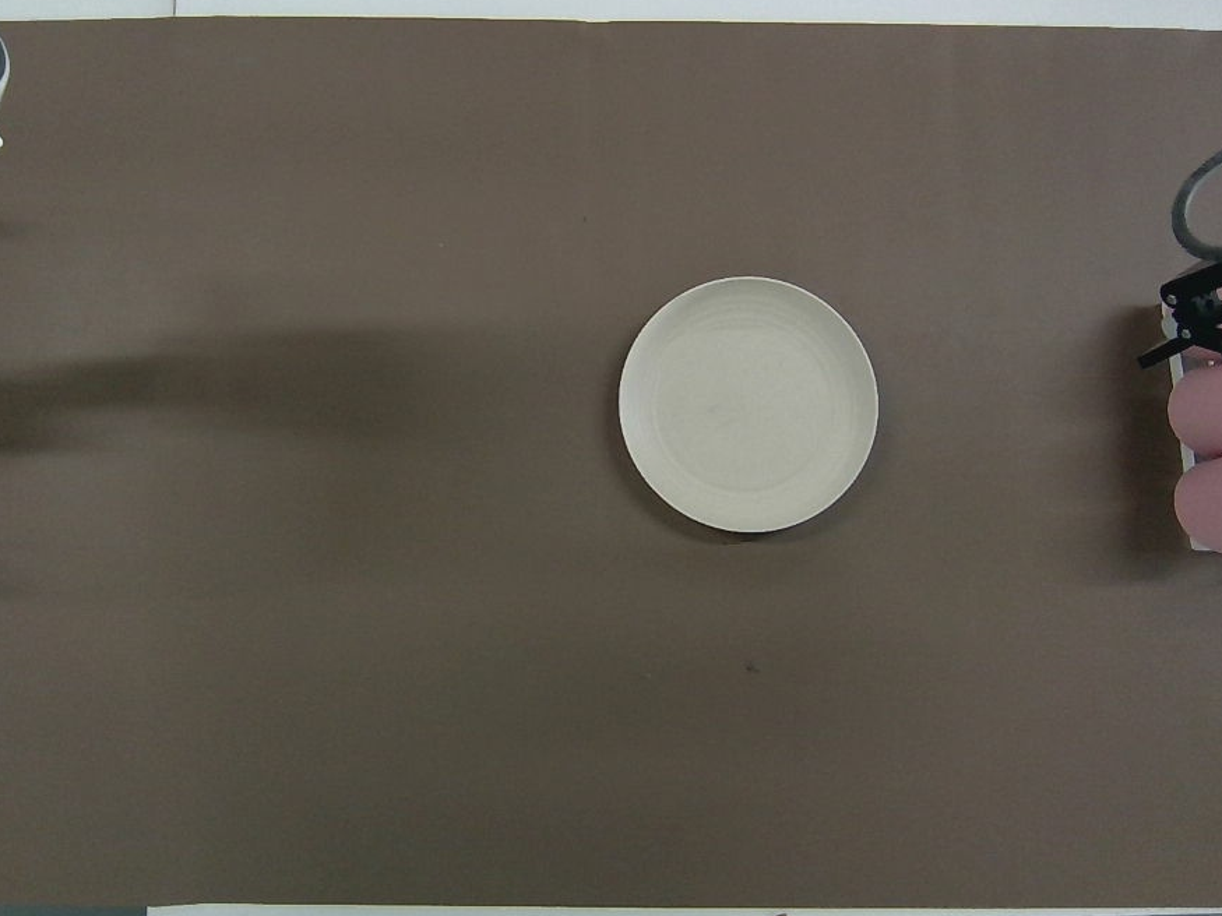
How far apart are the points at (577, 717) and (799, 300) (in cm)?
41.4
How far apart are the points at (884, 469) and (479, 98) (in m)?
0.50
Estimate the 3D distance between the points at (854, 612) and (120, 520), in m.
0.65
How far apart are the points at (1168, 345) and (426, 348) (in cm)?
58.1
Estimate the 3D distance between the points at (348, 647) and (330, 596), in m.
0.05
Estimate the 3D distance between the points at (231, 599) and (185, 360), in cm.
21.7
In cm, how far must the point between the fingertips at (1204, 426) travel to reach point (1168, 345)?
5.7
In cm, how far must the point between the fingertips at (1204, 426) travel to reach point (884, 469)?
34.8
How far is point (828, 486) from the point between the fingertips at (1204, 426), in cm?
34.9
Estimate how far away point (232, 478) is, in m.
0.85
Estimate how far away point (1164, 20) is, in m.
0.90
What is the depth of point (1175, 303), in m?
0.47
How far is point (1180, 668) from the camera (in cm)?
83.7
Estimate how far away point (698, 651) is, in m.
0.84
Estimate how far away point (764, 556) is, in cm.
84.5
